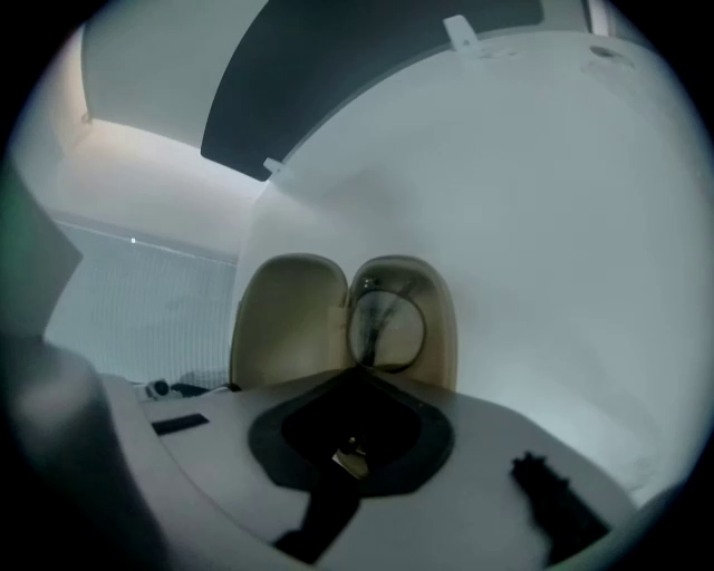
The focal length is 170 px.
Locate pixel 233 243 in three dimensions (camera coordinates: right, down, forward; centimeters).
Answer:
(-54.6, -18.2, 63.0)

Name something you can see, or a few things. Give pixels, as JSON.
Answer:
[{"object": "glasses", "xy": [387, 328]}]

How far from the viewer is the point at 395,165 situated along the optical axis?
0.147 m

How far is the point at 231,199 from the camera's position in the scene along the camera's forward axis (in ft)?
1.971

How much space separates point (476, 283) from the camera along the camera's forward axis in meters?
0.090

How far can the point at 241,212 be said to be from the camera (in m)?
0.641

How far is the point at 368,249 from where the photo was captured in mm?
152

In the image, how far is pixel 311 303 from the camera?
5.53 inches

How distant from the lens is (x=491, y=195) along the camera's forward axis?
8.8 centimetres

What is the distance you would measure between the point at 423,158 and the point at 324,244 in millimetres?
141

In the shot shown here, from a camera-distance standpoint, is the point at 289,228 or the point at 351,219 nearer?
the point at 351,219

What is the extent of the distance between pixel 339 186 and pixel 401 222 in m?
0.120

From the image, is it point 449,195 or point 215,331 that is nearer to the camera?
point 449,195

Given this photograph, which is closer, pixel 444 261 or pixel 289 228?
pixel 444 261

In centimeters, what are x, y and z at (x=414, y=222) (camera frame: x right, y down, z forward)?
(4.4, -5.0, 12.5)

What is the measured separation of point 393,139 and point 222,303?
0.797 meters

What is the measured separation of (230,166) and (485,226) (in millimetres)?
663

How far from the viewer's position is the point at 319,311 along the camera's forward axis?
14.0cm
